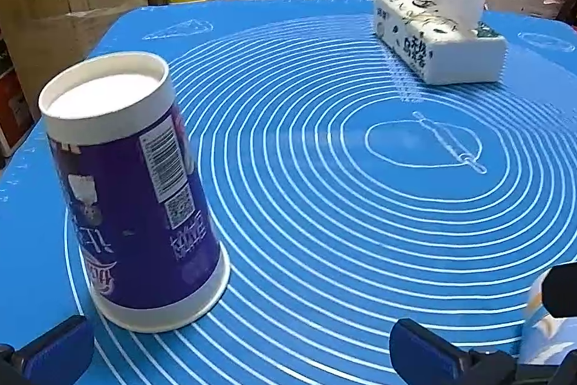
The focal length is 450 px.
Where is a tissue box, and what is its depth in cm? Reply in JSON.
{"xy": [443, 54], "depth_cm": 36.4}
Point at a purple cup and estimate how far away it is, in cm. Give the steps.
Location: (158, 267)
Endpoints: (71, 213), (198, 173)
Size in pixels = sqrt((198 - 71)^2 + (213 - 173)^2) = 133 px
Physical size ≈ 6.0 cm
Distance from the camera = focal length * physical size / size in pixels = 450 * 6.0 / 133 = 20.3 cm
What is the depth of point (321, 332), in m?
0.224
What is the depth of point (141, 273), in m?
0.204
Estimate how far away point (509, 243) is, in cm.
25.2
